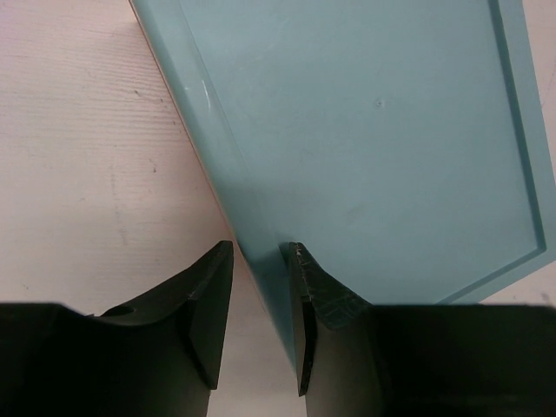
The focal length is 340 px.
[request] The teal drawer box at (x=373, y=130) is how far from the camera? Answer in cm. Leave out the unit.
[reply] 14.8
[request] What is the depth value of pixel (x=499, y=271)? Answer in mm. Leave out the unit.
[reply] 175
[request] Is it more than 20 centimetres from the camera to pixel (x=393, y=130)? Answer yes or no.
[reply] No.
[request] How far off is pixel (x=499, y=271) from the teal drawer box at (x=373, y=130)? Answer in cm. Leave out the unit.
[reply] 10.3
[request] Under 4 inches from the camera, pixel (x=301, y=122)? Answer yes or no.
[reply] No.
